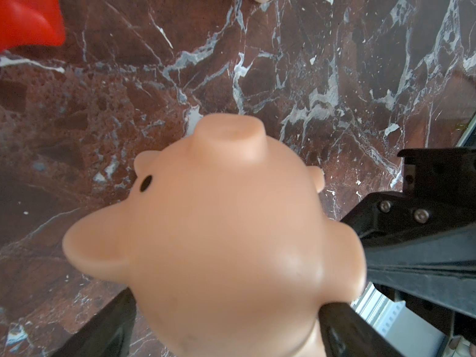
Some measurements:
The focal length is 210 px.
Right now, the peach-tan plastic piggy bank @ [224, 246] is 1.7 inches from the gripper tips.
